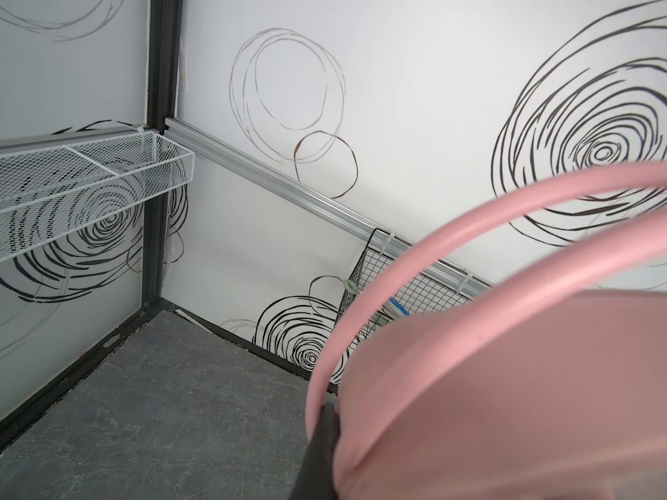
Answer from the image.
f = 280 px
1. Can you tell how far the spot at (20, 386) is from the camera? Reply in plain English.
It's 494 mm away.
2. I need the actual distance from the spot at (600, 208) to the spot at (205, 478), not the on-screen one. Reply in plain English.
They're about 780 mm apart.
3. What is the distance between the spot at (90, 173) and the spot at (155, 331), measured point to point? Reply in plain English.
They're about 382 mm apart.
4. Which has the larger distance to the camera, the spot at (205, 478) or the spot at (155, 331)? Reply in plain English.
The spot at (155, 331) is farther.
